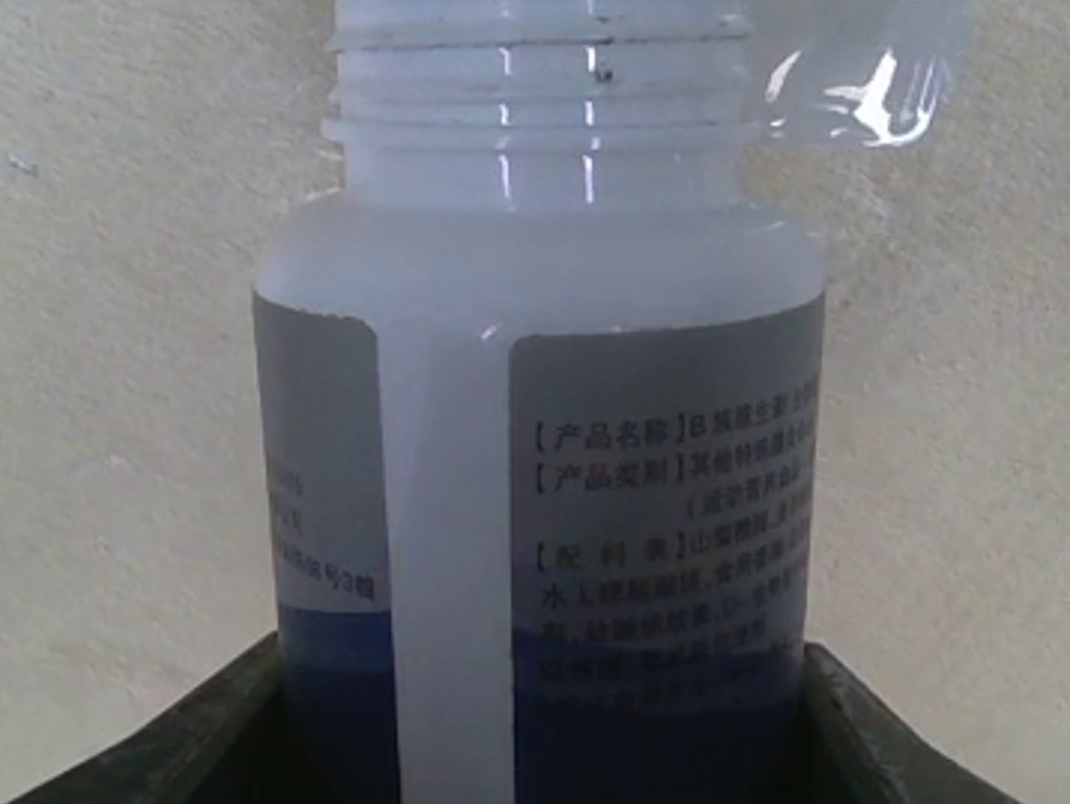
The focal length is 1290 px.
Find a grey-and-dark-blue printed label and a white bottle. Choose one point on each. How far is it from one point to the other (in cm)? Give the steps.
Grey-and-dark-blue printed label: at (659, 413), depth ≈ 9.8 cm
White bottle: at (542, 300), depth ≈ 9.5 cm
Offset across the image ≈ 1.2 cm
Depth offset = 9.8 - 9.5 = 0.3 cm
Total distance = √(offset across the image² + depth offset²) = √(1.2² + 0.3²) = 1.2 cm
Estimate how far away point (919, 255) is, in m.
0.178
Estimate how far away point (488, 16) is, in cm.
9.4
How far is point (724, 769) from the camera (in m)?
0.112
